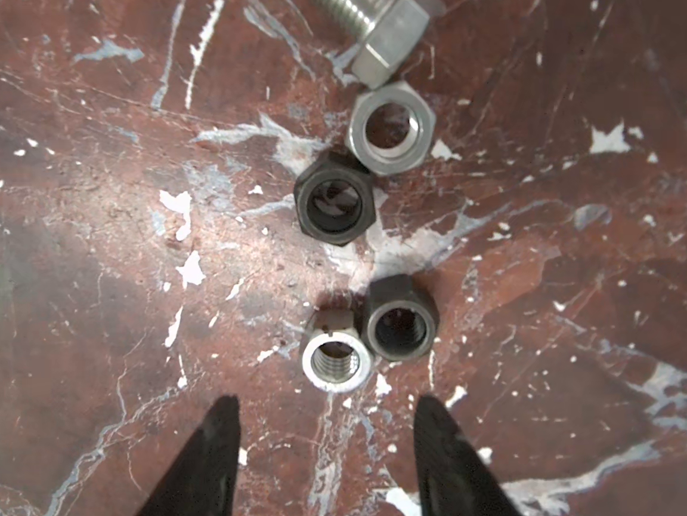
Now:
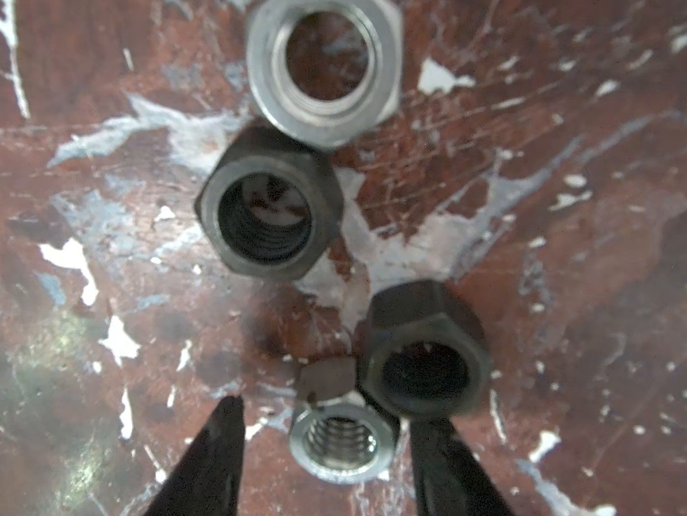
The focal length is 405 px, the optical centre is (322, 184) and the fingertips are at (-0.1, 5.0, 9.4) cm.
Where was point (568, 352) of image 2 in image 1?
[482, 331]
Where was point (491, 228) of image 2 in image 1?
[453, 244]
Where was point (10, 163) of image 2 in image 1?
[163, 133]
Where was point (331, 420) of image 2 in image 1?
[334, 344]
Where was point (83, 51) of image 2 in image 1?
[241, 80]
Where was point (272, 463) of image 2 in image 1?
[271, 383]
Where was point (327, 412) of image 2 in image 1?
[333, 337]
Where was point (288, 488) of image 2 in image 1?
[276, 405]
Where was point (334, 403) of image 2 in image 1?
[339, 332]
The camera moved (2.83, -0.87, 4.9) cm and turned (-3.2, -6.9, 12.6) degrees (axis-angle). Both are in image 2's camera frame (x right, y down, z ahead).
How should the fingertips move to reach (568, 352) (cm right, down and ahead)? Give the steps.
Same point in image 1: (482, 331)
Lens distortion: small
Corrected for the turn = (482, 331) rotated by (3.2, 6.9, -12.6) degrees = (566, 269)
Parallax in y = 269 − 352 = -83 px
Pixels from centre = 269 − 184 = 85 px
Depth = (focal length × move down − pixels from centre × move ahead) ÷ parallax = (405 × (-0.87) − 85 × 4.9) ÷ (-83) = (-352.35 − 416.5) ÷ (-83) = -768.85 ÷ (-83) = 9.3 cm
Right of the camera ≈ 5.7 cm
Down from the camera ≈ 3.6 cm
Offset = (right, down, depth) − fingertips = (5.7, 3.6, 9.3) − (-0.1, 5.0, 9.4) = (5.8, -1.4, -0.1) cm
Between the fingers? no
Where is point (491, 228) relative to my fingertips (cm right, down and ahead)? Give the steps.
Same point in image 1: (453, 244)
Lens distortion: small, but non-square pixels can throw off triangulation
Estimated depth ≈ 8.1 cm
Right of the camera = (x − centre x) × depth ÷ focal length = (491 − 322) × 8.1 ÷ 405 = 3.4 cm
Down from the camera = (y − centre y) × depth ÷ focal length = (228 − 184) × 8.1 ÷ 405 = 0.9 cm
Offset = (right, down, depth) − fingertips = (3.4, 0.9, 8.1) − (-0.1, 5.0, 9.4) = (3.5, -4.1, -1.3) cm
Between the fingers? no
